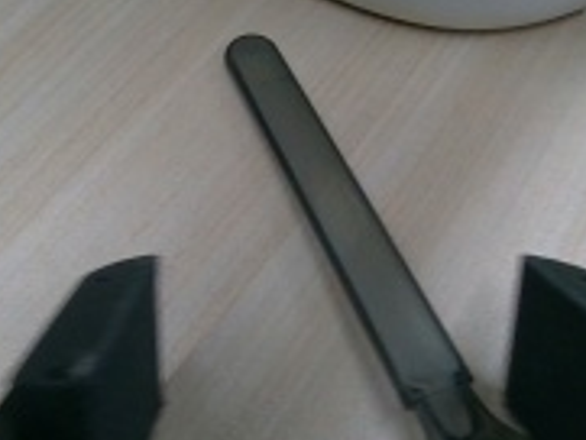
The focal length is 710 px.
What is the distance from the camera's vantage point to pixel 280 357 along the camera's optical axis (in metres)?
0.11

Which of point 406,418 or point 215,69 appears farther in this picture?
point 215,69

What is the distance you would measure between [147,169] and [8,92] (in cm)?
3.6

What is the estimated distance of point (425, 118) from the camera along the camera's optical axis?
14.0 cm

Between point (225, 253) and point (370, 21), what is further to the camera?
point (370, 21)

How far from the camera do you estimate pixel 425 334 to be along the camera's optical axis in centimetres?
10.8

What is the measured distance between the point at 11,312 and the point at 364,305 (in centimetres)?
5.8

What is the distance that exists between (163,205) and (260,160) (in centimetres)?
2.0

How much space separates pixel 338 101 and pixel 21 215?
0.211 feet

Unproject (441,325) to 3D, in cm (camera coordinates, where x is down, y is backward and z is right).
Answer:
(1.7, -10.9, 2.3)

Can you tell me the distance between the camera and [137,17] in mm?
155

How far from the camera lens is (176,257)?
0.397 ft

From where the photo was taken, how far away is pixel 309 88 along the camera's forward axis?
0.14 meters

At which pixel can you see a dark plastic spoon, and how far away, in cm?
(351, 221), 12.0 cm

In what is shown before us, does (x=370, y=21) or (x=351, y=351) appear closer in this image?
(x=351, y=351)

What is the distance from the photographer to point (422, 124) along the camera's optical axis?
0.14 m

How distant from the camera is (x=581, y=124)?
140mm

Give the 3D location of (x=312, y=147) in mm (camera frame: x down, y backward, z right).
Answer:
(-13, -129, 3)
